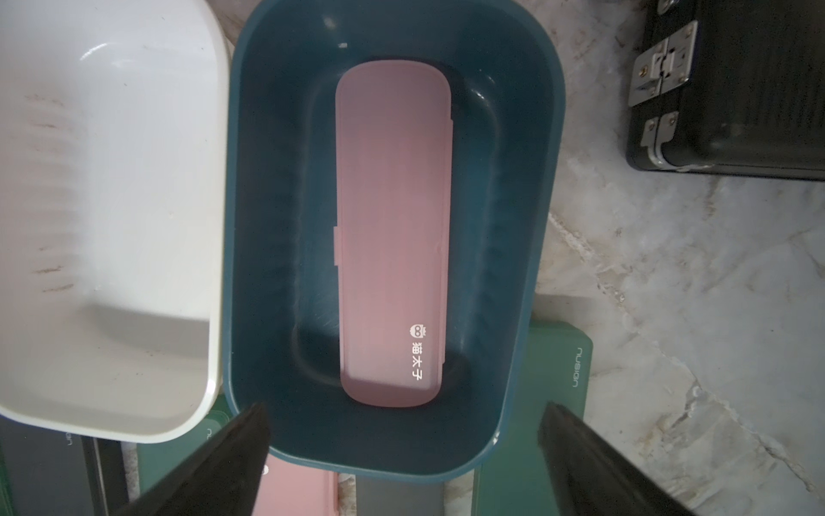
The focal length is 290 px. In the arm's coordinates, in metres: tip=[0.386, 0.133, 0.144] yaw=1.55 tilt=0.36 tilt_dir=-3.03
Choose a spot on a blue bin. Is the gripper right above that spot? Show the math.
Blue bin: pixel (514, 178)
Going straight down, the gripper lands at: (415, 319)
Error right in the image ~ 0.060 m
Error up in the image ~ 0.086 m
Image right, in the arm's axes = (cos(yaw), sin(yaw)) = (cos(1.55), sin(1.55)) = (0.021, 1.000)
Image up, in the arm's axes = (-sin(yaw), cos(yaw)) = (-1.000, 0.021)
Move = error right * image right + error up * image up = 0.060 * (0.021, 1.000) + 0.086 * (-1.000, 0.021) = (-0.085, 0.062) m
Goal = tip + move = (0.386, 0.133) + (-0.085, 0.062) = (0.301, 0.195) m
Length of the move = sqrt((-0.085)**2 + 0.062**2) = 0.105 m
Lined up (within 0.02 m)? 0.105 >= 0.02, so no
